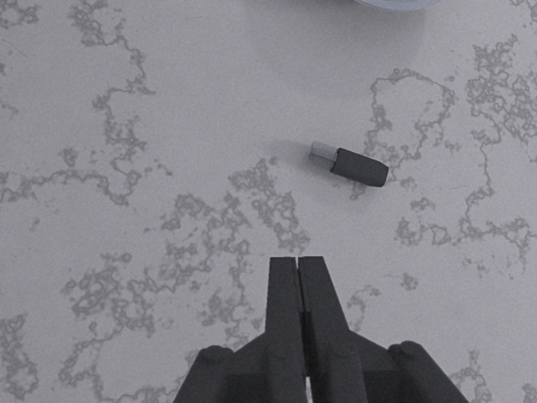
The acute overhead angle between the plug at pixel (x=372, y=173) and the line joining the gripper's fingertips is 19 degrees.
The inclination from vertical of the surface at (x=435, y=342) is 90 degrees.
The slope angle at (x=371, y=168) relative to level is 0 degrees.
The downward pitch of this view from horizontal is 79 degrees.
